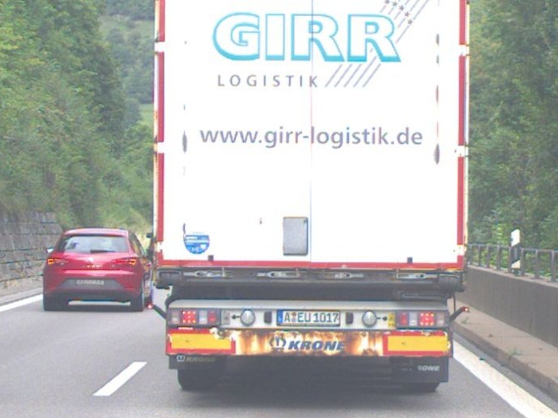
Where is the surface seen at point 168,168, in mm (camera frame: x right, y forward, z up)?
(-859, 21308, 316)

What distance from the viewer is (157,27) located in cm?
2157

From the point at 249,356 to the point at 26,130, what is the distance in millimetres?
41363

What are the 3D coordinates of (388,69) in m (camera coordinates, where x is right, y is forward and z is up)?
(0.86, 21.51, 1.08)

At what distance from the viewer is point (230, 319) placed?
21.8m

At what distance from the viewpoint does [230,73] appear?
2153 cm

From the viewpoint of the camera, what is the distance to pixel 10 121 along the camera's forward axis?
61.9m

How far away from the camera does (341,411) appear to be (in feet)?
72.3

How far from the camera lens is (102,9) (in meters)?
21.4

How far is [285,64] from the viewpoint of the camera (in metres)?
21.5

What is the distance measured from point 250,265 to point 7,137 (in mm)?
40527

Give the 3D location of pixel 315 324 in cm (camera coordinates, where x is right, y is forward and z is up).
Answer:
(29, 2181, -91)

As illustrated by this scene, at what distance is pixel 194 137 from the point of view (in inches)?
848

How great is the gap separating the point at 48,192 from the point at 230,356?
4543 cm

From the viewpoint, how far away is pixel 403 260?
70.6 ft
